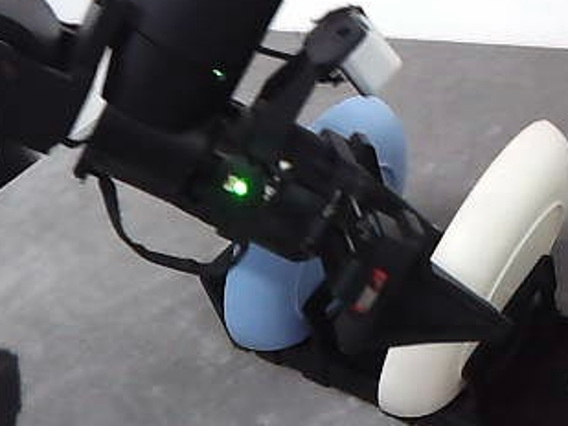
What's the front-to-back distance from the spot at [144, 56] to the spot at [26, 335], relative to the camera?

~431 mm.

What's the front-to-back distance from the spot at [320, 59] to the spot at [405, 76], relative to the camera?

~561 mm.

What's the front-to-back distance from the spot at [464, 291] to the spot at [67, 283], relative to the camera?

~433 mm.

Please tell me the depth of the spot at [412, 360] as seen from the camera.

~444 mm.

